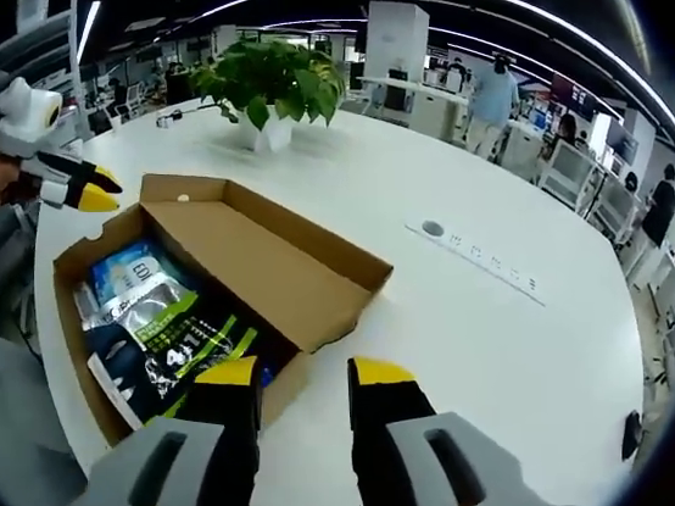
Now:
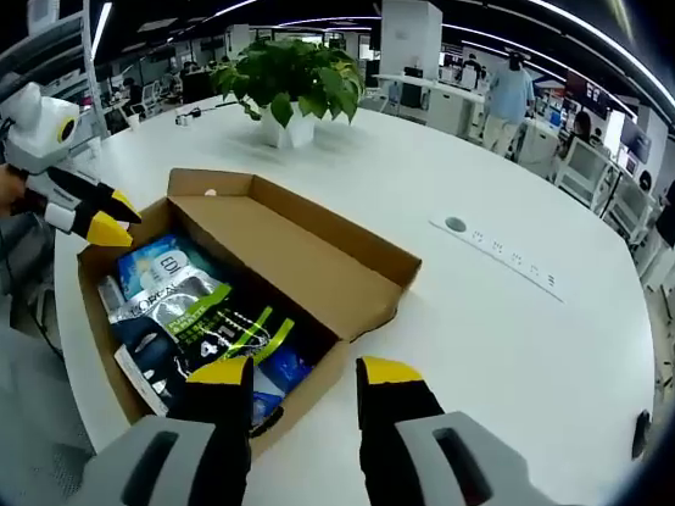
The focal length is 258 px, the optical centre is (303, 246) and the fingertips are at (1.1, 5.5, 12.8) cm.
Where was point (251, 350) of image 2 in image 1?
[215, 359]
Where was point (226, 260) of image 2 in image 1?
[193, 268]
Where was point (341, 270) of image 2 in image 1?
[311, 277]
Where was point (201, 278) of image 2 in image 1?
[170, 285]
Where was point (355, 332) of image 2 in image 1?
[315, 343]
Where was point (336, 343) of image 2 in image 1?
[297, 354]
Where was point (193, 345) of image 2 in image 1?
[159, 353]
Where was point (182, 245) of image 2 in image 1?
[153, 252]
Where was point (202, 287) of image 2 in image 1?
[171, 294]
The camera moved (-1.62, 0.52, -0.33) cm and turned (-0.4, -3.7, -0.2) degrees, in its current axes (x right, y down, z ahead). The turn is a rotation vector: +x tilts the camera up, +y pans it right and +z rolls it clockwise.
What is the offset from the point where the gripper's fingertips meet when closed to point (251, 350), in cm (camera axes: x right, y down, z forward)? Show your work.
In image 1: (215, 359)
Lens distortion: too large to triangulate
Depth ≈ 17.9 cm
Right of the camera ≈ -3.9 cm
Down from the camera ≈ 7.8 cm
From the fingertips = (right, down, depth) - fingertips = (-3.9, 7.8, 17.9) - (1.1, 5.5, 12.8) = (-5.0, 2.3, 5.1) cm
If I closed now, would that point be between the fingertips? no
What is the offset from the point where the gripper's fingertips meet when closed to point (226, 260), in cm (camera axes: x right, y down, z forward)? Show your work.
In image 1: (193, 268)
Lens distortion: too large to triangulate
Depth ≈ 24.5 cm
Right of the camera ≈ -7.6 cm
Down from the camera ≈ 1.4 cm
From the fingertips = (right, down, depth) - fingertips = (-7.6, 1.4, 24.5) - (1.1, 5.5, 12.8) = (-8.7, -4.1, 11.7) cm
If I closed now, would that point be between the fingertips? no
